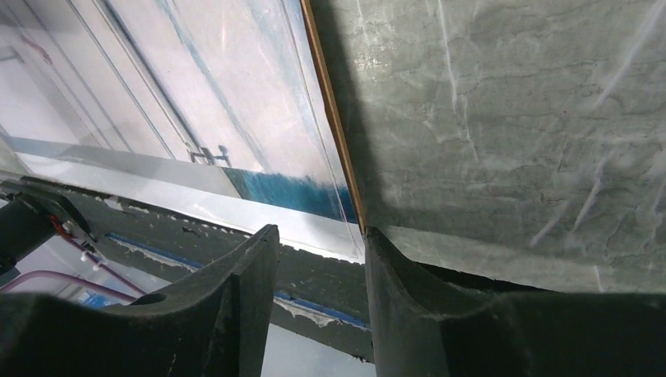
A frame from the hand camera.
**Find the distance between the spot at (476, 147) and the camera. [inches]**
Around 4.4 inches.

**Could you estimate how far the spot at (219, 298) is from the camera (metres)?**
Its depth is about 0.073 metres.

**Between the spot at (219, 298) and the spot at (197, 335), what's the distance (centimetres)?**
Approximately 1.4 centimetres.

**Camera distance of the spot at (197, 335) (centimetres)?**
5.9 centimetres or so.

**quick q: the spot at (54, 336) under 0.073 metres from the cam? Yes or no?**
yes

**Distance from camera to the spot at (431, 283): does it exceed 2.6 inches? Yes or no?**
yes

